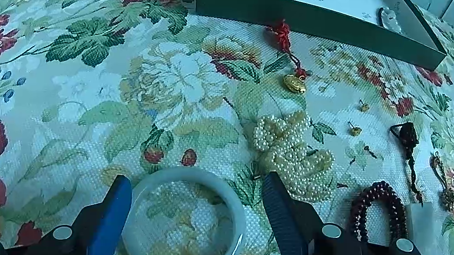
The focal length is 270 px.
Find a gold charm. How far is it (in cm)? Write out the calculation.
Position in the image: (292, 82)
Endpoints: (283, 76), (305, 91)
Apparent size = √((305 − 283)² + (91 − 76)²) = 27 px
Actual size ≈ 2.1 cm
Distance from the camera = focal length × actual size / apparent size = 270 × 2.1 / 27 = 21.0 cm
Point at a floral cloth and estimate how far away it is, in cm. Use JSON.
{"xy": [86, 72], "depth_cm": 20.2}
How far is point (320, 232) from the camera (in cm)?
7.3
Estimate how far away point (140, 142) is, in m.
0.17
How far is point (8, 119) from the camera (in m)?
0.17
